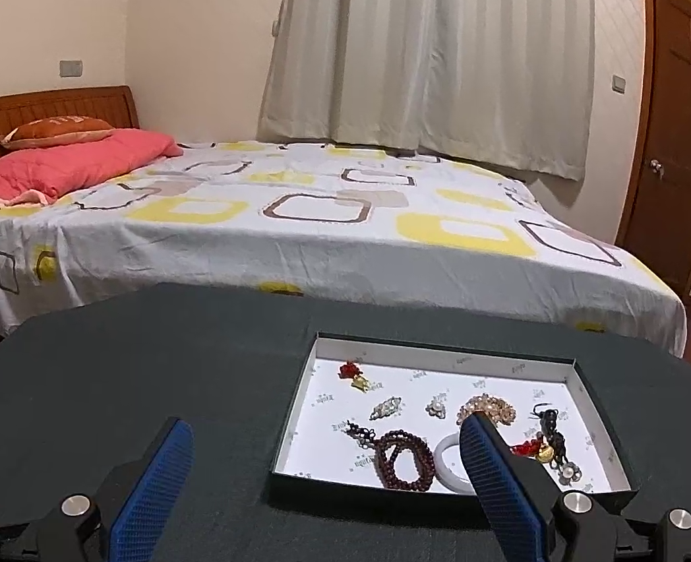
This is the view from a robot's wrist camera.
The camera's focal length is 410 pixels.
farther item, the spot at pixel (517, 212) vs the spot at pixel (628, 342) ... the spot at pixel (517, 212)
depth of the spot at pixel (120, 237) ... 70.5 cm
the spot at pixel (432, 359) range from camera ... 45.8 cm
